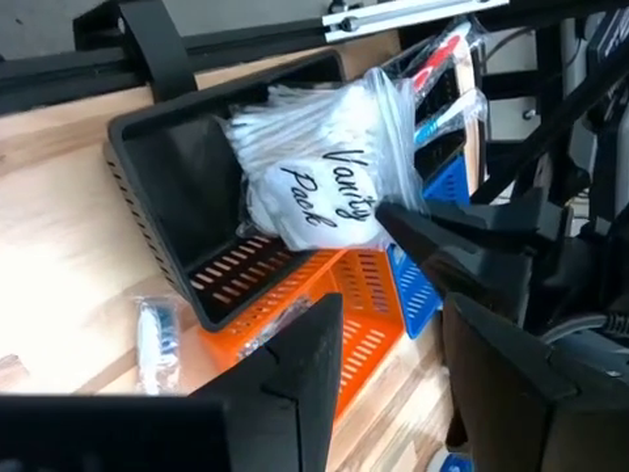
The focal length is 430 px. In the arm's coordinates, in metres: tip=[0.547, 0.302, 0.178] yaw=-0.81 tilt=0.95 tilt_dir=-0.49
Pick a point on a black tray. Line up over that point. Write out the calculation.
Black tray: pixel (174, 168)
Where the gripper would land: (93, 251)
Gap right in the image ~ 0.043 m
Gap up in the image ~ 0.044 m
Image right, in the arm's axes = (cos(yaw), sin(yaw)) = (cos(-0.81), sin(-0.81)) = (0.689, -0.724)
Image up, in the arm's axes = (-sin(yaw), cos(yaw)) = (0.724, 0.689)
Move = gap right * image right + gap up * image up = 0.043 * (0.689, -0.724) + 0.044 * (0.724, 0.689) = (0.061, -0.001) m
New position = tip + move = (0.547, 0.302) + (0.061, -0.001) = (0.608, 0.301) m
Length of the move = sqrt(0.061**2 + (-0.001)**2) = 0.061 m
Lined up already (within 0.02 m)? 0.061 >= 0.02, so no
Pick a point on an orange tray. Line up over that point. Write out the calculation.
Orange tray: pixel (351, 273)
Where the gripper would land: (93, 251)
Gap right in the image ~ 0.188 m
Gap up in the image ~ -0.036 m
Image right, in the arm's axes = (cos(yaw), sin(yaw)) = (cos(-0.81), sin(-0.81)) = (0.689, -0.724)
Image up, in the arm's axes = (-sin(yaw), cos(yaw)) = (0.724, 0.689)
Move = gap right * image right + gap up * image up = 0.188 * (0.689, -0.724) + (-0.036) * (0.724, 0.689) = (0.103, -0.161) m
New position = tip + move = (0.547, 0.302) + (0.103, -0.161) = (0.650, 0.141) m
Length of the move = sqrt(0.103**2 + (-0.161)**2) = 0.191 m
Lined up already (within 0.02 m)? 0.191 >= 0.02, so no
